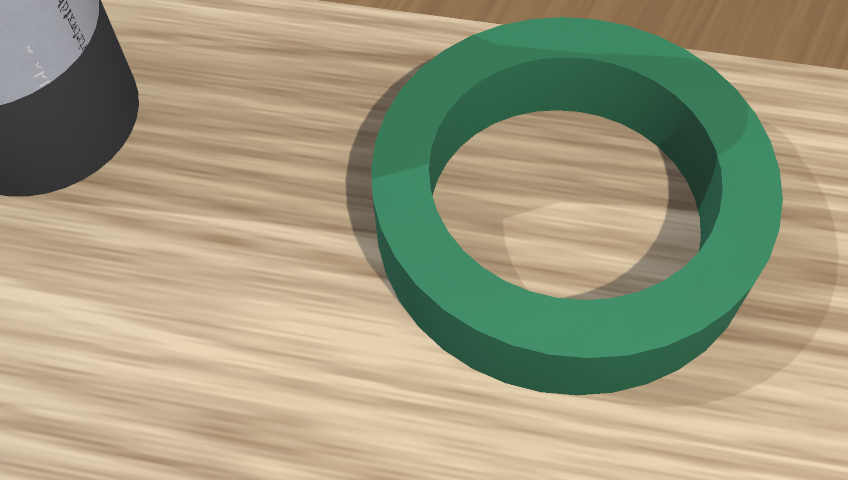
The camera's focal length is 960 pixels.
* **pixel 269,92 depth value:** 0.295 meters
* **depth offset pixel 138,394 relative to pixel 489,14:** -0.406 meters
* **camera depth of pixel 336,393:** 0.245 meters
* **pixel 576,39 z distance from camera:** 0.272 meters
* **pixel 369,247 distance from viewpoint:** 0.267 meters
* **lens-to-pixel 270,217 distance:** 0.272 meters
